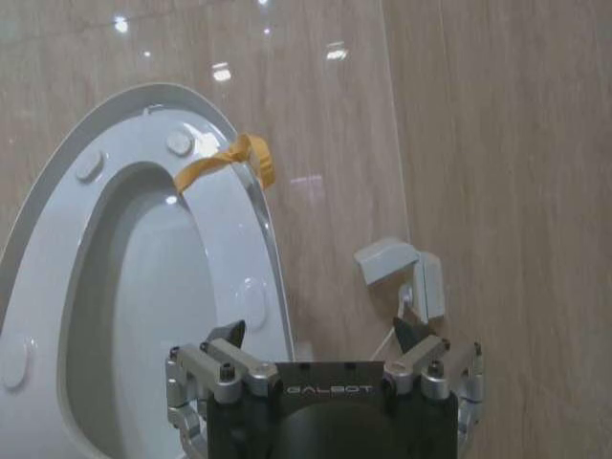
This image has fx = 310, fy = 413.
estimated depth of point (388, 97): 28 in
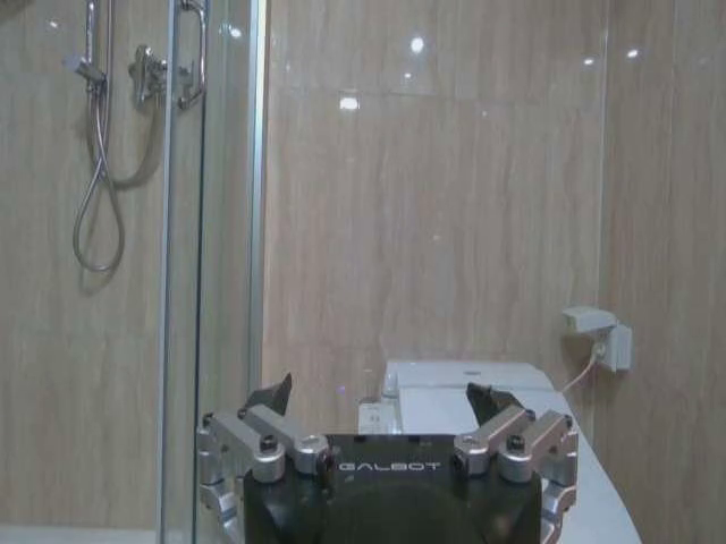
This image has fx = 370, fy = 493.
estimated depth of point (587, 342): 43 in
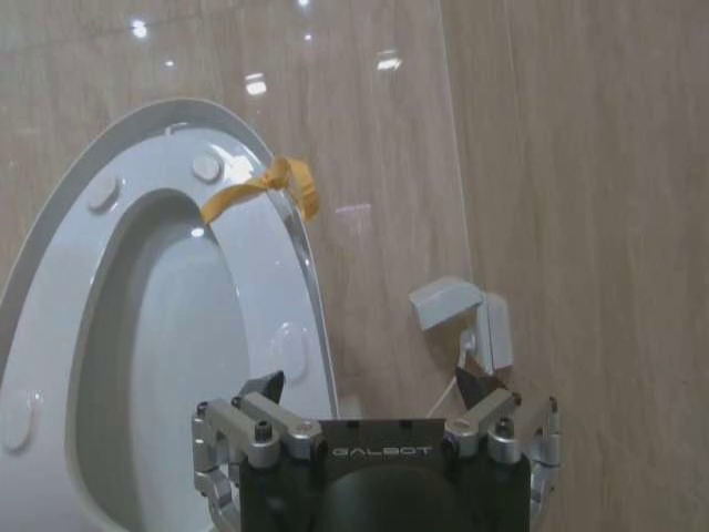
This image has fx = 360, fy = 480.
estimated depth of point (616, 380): 14 in
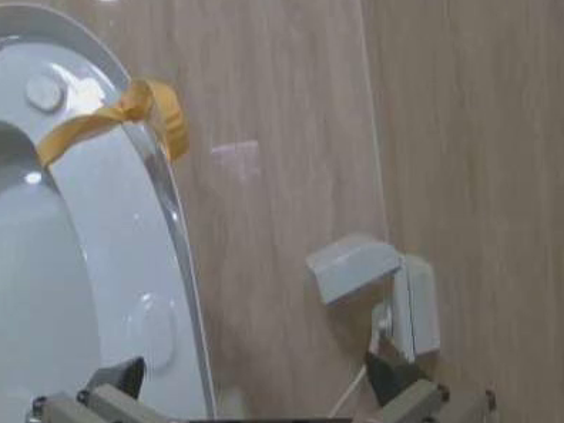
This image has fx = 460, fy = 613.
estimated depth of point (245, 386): 28 in
